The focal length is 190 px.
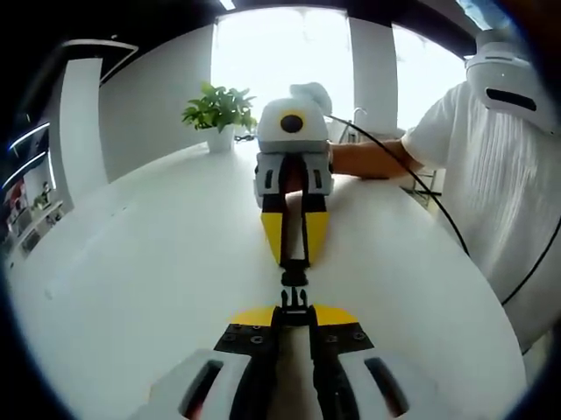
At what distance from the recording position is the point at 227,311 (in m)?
0.129

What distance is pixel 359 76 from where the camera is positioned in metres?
1.526

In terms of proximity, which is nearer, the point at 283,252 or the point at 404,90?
the point at 283,252

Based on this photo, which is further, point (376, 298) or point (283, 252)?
point (283, 252)

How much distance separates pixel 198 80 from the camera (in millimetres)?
1553

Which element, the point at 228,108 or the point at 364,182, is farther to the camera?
the point at 228,108

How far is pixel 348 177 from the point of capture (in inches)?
15.90

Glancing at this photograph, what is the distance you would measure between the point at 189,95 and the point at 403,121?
259.6 centimetres

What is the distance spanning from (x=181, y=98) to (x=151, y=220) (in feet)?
7.493

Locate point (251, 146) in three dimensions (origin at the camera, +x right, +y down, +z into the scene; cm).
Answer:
(-18.5, -36.5, 86.0)

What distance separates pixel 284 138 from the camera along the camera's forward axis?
0.179 meters

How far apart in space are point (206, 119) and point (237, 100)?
173 millimetres

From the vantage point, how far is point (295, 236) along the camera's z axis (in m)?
0.214

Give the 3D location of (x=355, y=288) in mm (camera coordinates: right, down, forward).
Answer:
(58, 59, 146)

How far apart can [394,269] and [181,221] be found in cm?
28.8

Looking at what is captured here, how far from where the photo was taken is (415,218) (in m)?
0.241

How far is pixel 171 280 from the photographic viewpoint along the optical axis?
0.152 metres

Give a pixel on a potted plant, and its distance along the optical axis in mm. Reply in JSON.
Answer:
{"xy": [219, 114], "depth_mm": 673}

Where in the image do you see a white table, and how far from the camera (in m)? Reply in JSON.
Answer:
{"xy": [131, 262], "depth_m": 0.167}

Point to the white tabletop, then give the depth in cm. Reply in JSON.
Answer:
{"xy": [158, 262], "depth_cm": 17.2}

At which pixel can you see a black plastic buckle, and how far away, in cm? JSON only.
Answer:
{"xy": [294, 277], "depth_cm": 15.5}
